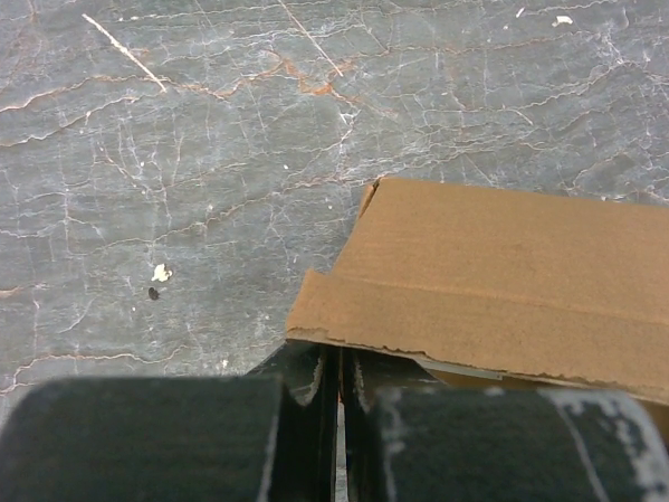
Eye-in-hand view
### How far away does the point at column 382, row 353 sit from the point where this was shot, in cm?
9.1 cm

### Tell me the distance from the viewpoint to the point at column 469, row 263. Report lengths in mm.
116 mm

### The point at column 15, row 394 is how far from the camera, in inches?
7.2 in

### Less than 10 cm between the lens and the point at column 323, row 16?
no

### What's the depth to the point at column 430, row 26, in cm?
22.7 cm

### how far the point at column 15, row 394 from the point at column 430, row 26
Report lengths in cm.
25.8 cm

